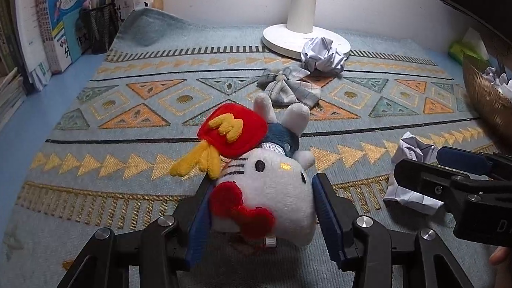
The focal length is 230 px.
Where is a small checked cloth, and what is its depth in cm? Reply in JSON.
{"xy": [281, 84], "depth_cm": 24.3}
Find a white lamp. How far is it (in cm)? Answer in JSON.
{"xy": [285, 40], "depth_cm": 35.1}
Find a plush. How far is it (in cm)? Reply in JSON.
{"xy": [261, 196], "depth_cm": 9.9}
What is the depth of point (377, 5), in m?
0.431
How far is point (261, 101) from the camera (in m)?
0.142
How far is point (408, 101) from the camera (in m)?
0.271
